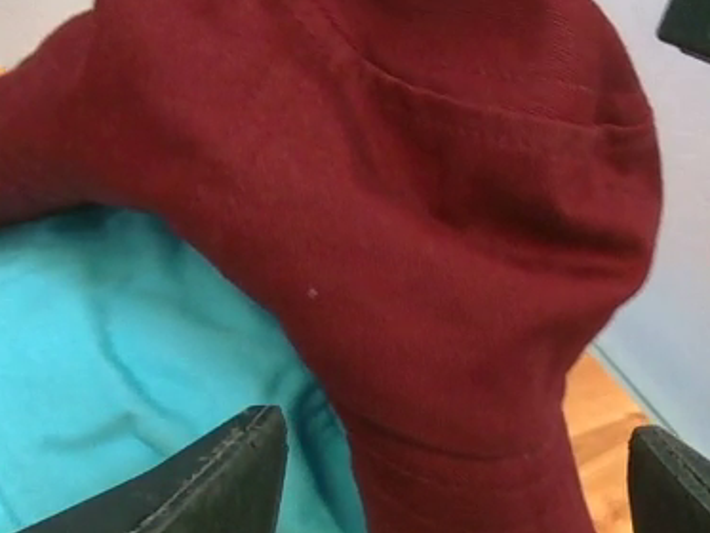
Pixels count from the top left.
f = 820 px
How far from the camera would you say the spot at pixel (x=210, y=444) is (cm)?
12.6 cm
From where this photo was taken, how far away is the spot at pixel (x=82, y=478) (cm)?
18.8 cm
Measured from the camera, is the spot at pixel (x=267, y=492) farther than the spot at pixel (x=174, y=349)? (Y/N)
N
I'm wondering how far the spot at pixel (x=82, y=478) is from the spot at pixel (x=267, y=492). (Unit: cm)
7.1 cm
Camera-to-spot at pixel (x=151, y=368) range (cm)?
18.8 cm
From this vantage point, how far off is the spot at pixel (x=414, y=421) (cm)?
14.7 cm
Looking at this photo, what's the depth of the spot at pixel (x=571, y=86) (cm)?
15.4 cm
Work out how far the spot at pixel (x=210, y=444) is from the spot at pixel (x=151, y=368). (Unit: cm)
6.6 cm
